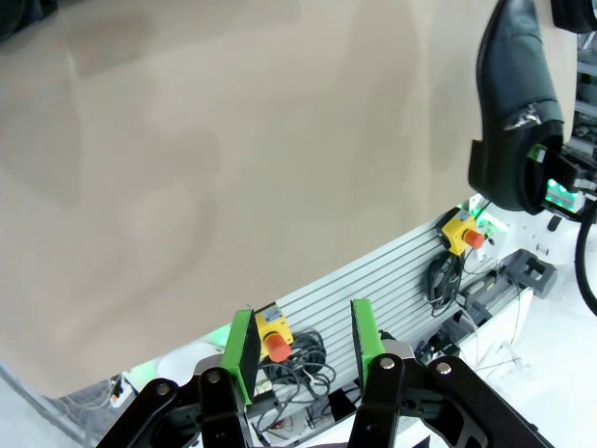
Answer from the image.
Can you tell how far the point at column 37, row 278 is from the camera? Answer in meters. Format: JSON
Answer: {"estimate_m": 0.291}
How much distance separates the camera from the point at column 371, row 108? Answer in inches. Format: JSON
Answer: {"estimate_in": 15.4}
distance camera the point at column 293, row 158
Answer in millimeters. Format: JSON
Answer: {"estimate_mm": 376}
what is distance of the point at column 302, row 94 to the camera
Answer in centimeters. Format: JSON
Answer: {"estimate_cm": 34.6}
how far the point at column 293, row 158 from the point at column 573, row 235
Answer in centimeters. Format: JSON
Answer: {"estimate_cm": 68.2}
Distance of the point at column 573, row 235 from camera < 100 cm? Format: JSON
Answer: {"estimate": true}
